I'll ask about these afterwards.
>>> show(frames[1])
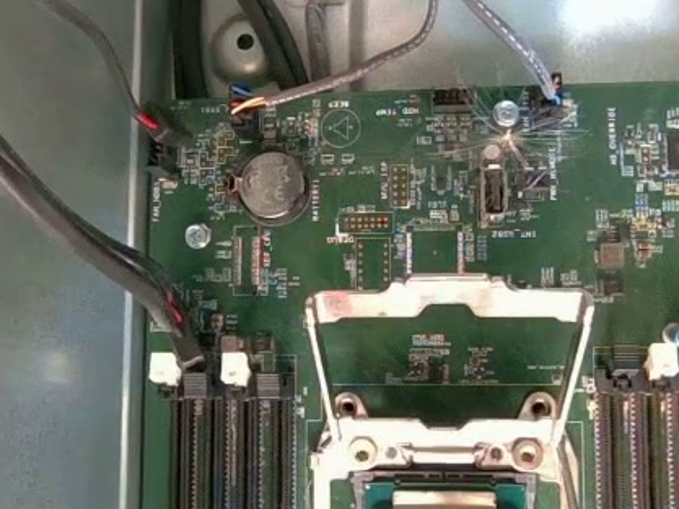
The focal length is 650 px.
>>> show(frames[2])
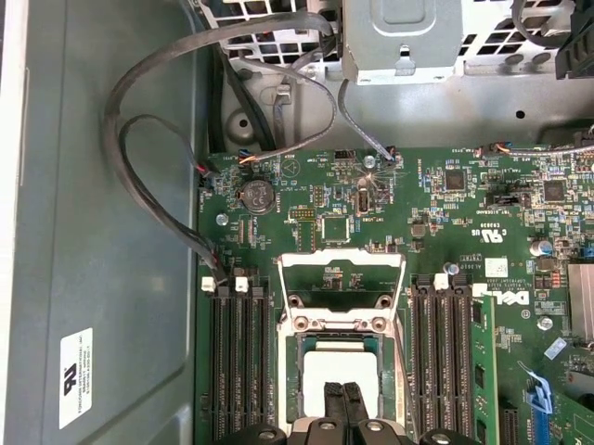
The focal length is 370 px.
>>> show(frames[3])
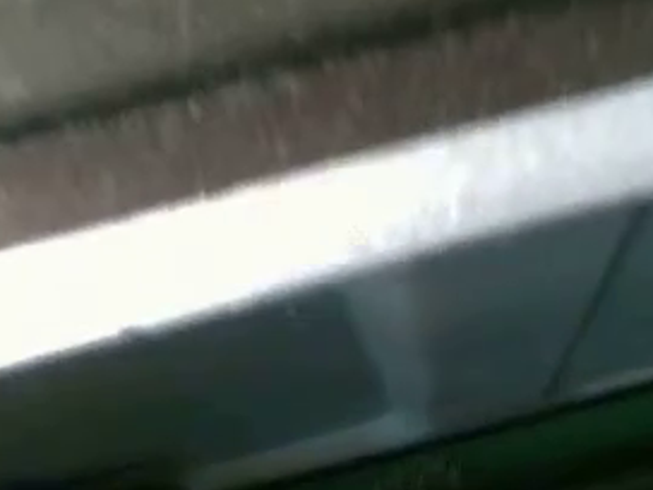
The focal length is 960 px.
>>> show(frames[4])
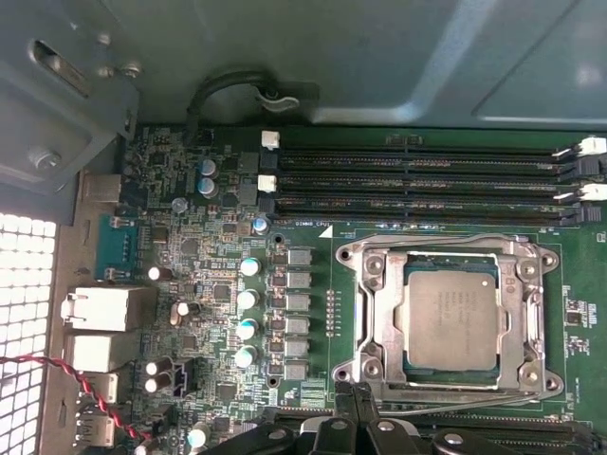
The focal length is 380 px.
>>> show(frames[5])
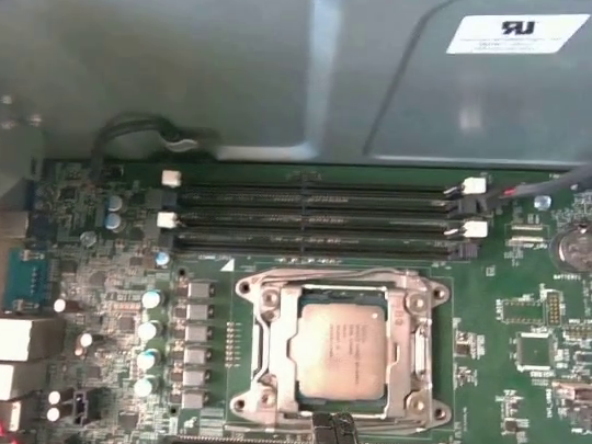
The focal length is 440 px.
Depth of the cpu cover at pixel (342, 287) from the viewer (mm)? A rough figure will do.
About 210mm.
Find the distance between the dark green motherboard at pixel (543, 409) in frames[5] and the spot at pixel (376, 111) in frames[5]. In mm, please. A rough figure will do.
About 159mm.
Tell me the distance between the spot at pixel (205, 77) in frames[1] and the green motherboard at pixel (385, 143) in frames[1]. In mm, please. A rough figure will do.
About 72mm.
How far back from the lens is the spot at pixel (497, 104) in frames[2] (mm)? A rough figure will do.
About 243mm.
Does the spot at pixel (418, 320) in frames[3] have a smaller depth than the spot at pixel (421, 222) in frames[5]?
Yep.
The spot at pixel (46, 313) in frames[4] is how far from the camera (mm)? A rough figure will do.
About 145mm.
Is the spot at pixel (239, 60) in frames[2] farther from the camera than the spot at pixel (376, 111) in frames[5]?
Yep.
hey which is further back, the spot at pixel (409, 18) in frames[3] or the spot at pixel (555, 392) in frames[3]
The spot at pixel (555, 392) in frames[3].
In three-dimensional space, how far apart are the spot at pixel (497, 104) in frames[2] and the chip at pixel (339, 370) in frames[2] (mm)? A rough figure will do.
About 200mm.
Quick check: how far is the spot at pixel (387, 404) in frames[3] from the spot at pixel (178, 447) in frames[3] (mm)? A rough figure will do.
About 36mm.
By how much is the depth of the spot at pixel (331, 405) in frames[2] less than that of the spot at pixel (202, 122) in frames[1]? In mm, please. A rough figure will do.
77mm.
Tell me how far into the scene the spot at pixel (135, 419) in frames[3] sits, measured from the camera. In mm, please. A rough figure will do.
About 134mm.
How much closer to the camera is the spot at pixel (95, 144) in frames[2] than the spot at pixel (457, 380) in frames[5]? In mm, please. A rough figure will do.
65mm.
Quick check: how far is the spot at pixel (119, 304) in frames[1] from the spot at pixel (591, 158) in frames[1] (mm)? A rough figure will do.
About 146mm.
